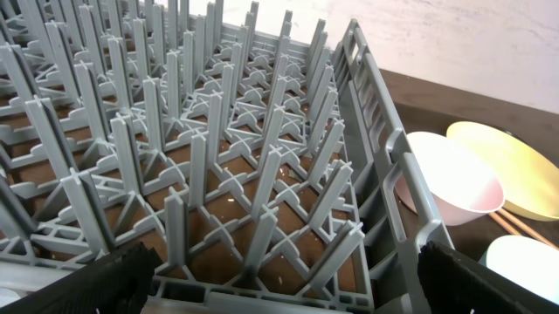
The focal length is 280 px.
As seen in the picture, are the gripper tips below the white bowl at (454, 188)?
Yes.
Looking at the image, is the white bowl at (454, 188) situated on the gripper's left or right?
Right, that's it.
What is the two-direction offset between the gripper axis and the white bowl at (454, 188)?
You'd move 21.0 cm to the right and 11.2 cm down.
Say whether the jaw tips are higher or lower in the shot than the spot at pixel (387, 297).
In the shot, the jaw tips appear higher than the spot at pixel (387, 297).
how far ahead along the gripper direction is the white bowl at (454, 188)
22.0 cm more.
